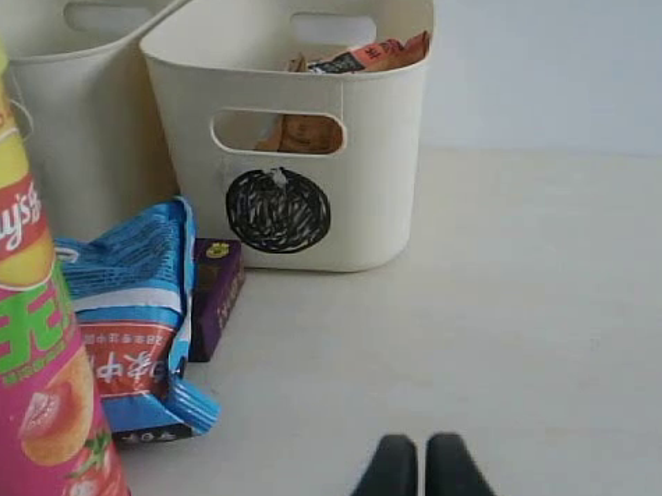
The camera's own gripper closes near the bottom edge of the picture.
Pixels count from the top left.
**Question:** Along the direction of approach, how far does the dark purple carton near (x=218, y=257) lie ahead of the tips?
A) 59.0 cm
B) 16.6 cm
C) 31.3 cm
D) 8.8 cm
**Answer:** C

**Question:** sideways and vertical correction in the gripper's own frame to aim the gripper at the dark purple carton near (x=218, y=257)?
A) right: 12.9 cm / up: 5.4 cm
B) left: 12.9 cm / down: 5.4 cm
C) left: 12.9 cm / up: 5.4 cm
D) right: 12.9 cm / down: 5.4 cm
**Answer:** B

